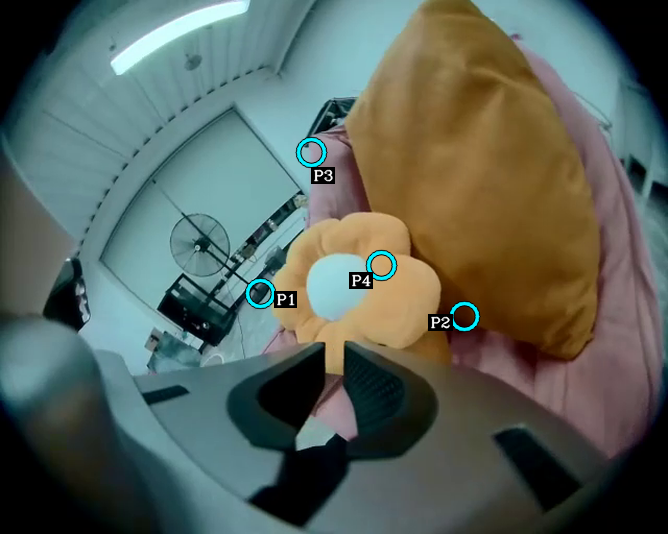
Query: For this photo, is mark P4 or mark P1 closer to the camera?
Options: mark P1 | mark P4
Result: mark P4
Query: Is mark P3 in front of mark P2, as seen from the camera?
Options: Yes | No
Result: No
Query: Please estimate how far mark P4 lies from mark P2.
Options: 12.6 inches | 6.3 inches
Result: 6.3 inches
